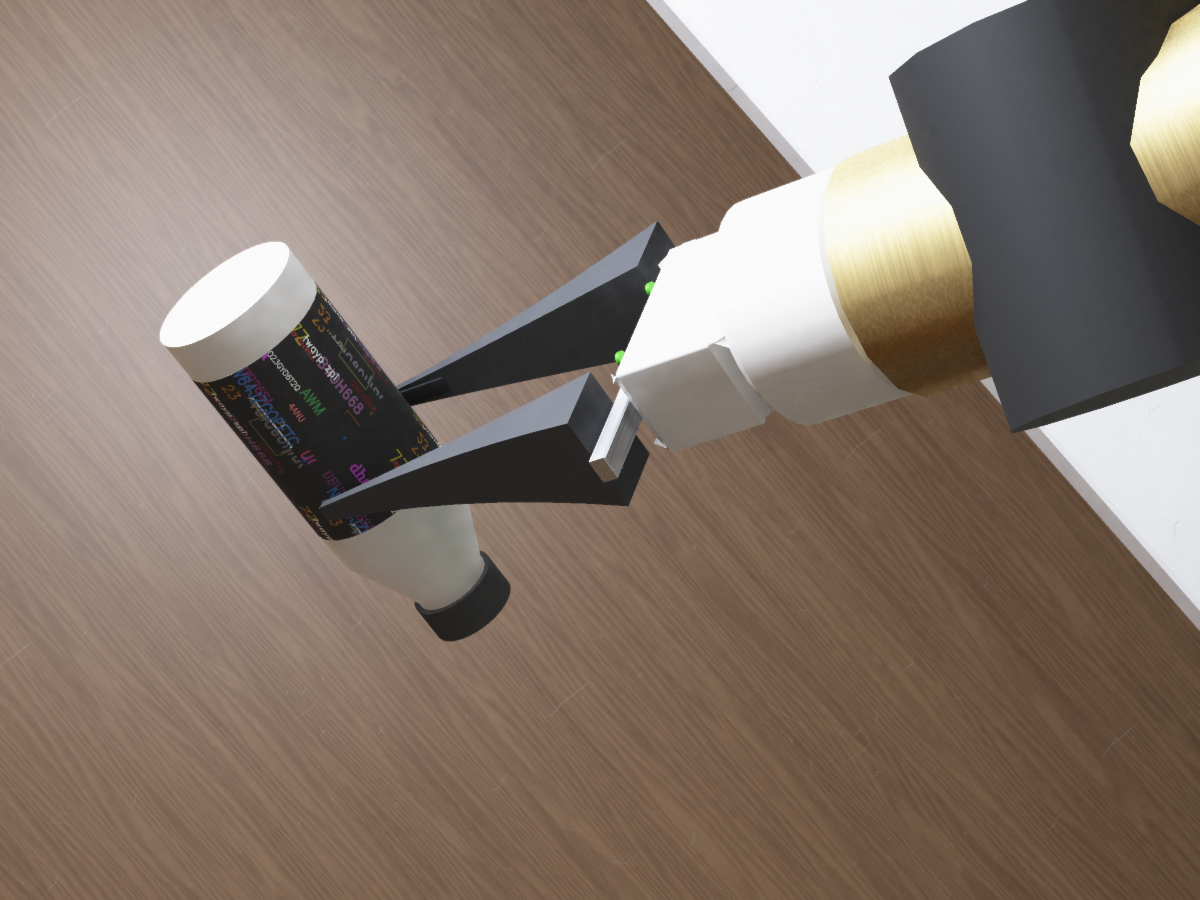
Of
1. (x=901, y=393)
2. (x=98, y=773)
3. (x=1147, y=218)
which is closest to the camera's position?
(x=1147, y=218)

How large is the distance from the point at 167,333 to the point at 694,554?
0.977 metres

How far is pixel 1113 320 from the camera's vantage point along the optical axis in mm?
716

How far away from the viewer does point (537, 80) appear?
185.7cm

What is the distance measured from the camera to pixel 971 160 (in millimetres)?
735

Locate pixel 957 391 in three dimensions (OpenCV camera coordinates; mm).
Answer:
(236, -39, 1846)

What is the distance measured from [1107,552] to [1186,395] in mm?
689

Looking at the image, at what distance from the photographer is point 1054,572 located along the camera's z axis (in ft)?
6.024

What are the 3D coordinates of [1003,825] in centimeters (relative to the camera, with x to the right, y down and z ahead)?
(26.3, 24.4, 181.8)

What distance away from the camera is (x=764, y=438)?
1.838m

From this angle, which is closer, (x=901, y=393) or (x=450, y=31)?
(x=901, y=393)

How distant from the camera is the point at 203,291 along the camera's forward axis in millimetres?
889

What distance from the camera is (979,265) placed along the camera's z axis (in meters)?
0.742

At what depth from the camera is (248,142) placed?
6.055ft

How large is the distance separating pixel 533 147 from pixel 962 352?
1.109m

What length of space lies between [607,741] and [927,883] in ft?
0.745

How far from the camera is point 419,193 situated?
184.6 centimetres

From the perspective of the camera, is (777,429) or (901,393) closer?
(901,393)

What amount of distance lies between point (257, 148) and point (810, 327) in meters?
1.118

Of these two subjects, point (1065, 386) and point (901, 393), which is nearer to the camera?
point (1065, 386)

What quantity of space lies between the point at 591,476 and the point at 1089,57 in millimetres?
195

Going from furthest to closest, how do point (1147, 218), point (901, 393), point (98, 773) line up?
point (98, 773), point (901, 393), point (1147, 218)

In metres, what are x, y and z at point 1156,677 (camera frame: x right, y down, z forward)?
(0.365, 0.149, 1.832)
